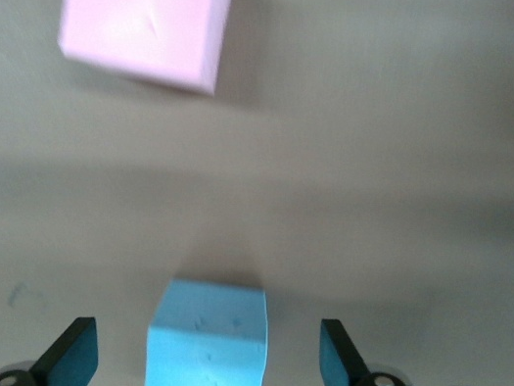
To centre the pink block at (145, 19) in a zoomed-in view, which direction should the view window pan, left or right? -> left
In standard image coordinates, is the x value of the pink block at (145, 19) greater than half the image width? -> no
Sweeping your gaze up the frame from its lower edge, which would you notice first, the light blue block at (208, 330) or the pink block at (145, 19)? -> the light blue block
